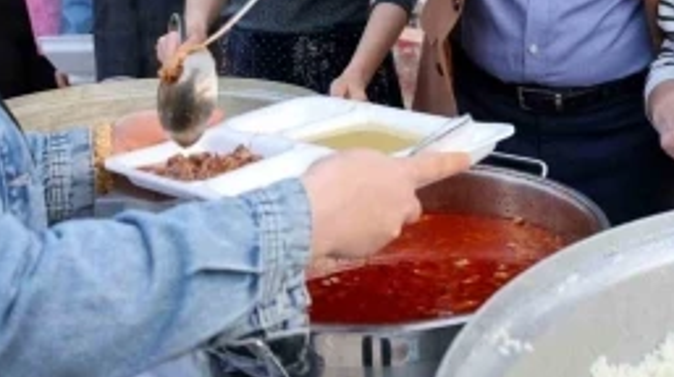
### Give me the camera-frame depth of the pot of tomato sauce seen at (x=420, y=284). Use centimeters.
About 178.8cm.

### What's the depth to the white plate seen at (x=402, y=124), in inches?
Maybe 73.2in.

